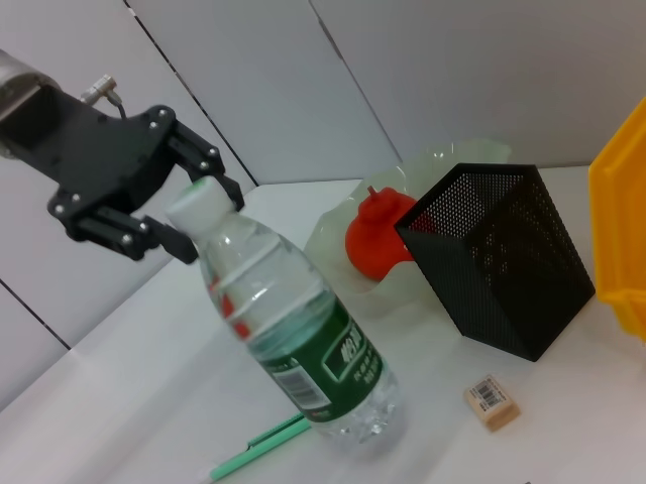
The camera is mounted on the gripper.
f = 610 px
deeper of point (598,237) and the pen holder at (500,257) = The pen holder at (500,257)
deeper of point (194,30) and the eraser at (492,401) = Point (194,30)
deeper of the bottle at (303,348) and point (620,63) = Point (620,63)
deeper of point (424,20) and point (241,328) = Point (424,20)
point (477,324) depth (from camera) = 43 cm
